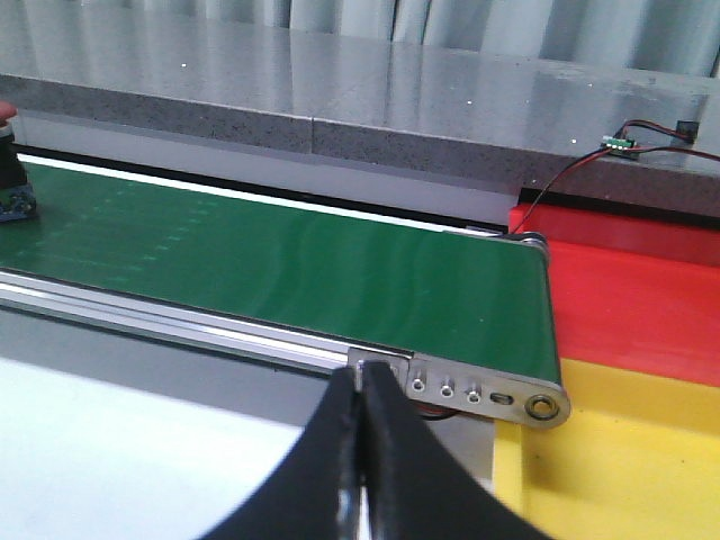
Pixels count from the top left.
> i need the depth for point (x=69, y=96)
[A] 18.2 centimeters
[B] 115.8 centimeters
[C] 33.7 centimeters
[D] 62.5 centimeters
[D] 62.5 centimeters
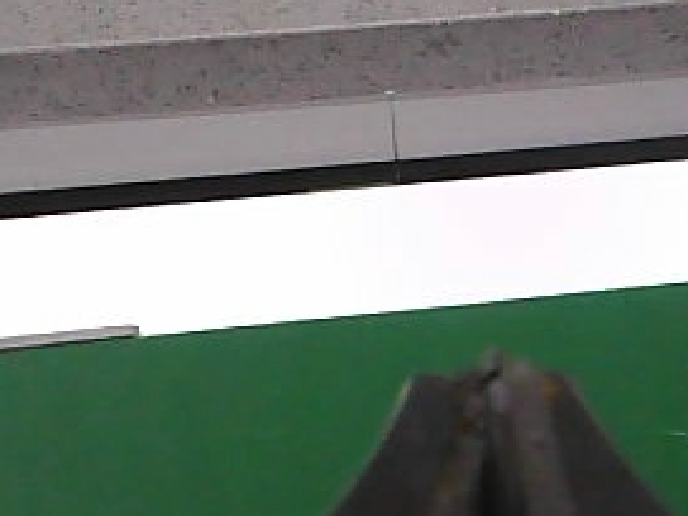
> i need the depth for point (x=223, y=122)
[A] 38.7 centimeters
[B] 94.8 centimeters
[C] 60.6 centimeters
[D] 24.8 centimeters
[C] 60.6 centimeters
